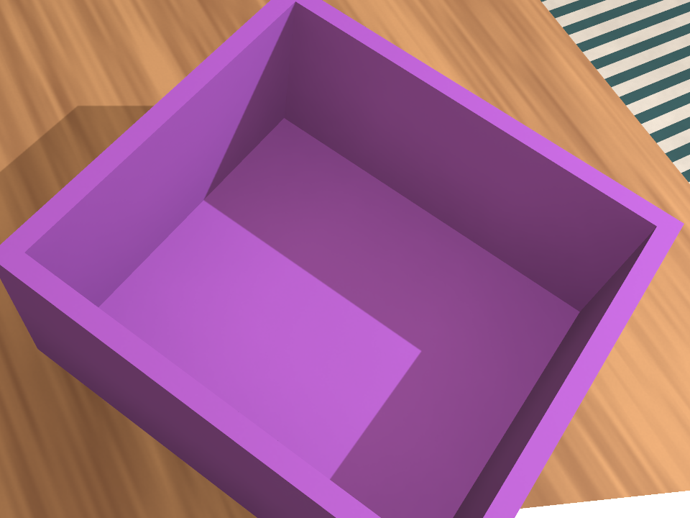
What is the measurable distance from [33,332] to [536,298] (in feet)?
0.513

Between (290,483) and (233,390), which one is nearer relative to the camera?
(290,483)

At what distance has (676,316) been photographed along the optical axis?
0.282m

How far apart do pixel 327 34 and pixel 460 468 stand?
135 millimetres

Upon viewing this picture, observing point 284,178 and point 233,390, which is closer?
point 233,390

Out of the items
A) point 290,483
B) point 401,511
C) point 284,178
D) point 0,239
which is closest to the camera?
point 290,483

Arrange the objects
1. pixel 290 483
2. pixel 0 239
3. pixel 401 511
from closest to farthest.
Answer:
pixel 290 483
pixel 401 511
pixel 0 239

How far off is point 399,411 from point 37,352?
0.361 feet

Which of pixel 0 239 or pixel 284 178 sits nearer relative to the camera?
pixel 0 239

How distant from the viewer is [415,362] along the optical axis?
25.9 centimetres

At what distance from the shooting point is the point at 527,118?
0.315 m

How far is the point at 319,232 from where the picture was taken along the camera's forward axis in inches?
10.88

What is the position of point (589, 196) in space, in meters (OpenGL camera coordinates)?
(0.068, 0.017, -0.233)

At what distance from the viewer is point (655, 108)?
47.10 inches

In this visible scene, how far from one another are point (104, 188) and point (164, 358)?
0.051 metres

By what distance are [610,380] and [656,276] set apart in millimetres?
45

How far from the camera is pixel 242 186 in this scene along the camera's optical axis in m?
0.281

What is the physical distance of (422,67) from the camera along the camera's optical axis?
241 mm

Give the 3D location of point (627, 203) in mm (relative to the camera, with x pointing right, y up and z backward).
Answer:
(77, 15, -228)

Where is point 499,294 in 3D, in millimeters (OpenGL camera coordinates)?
(51, -12, -274)

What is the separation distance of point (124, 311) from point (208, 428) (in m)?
0.077

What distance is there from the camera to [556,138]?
0.312 metres

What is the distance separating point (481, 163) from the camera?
25.0 centimetres
